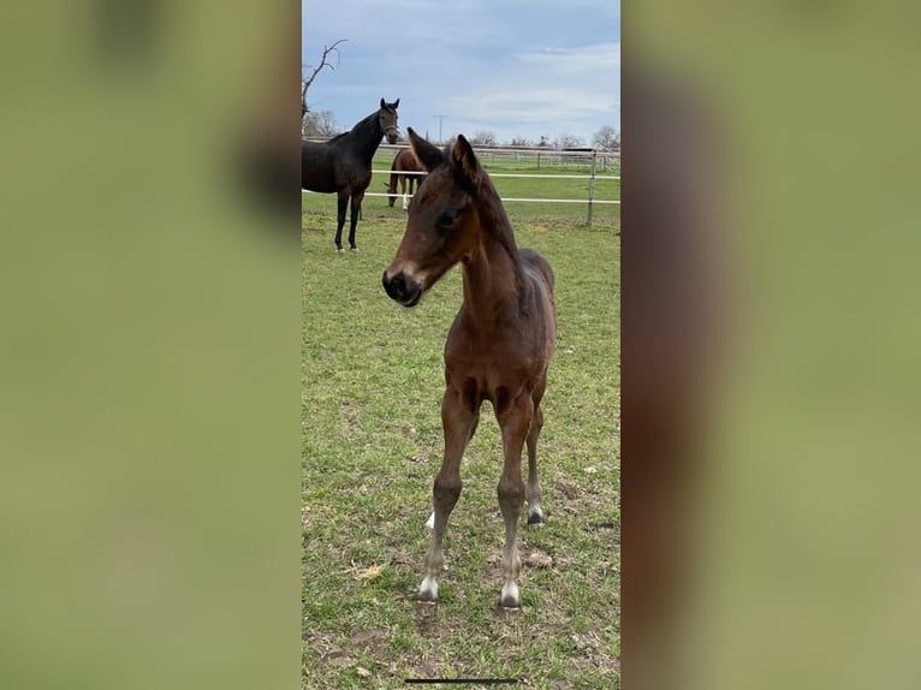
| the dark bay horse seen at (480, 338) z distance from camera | 2.57 m |
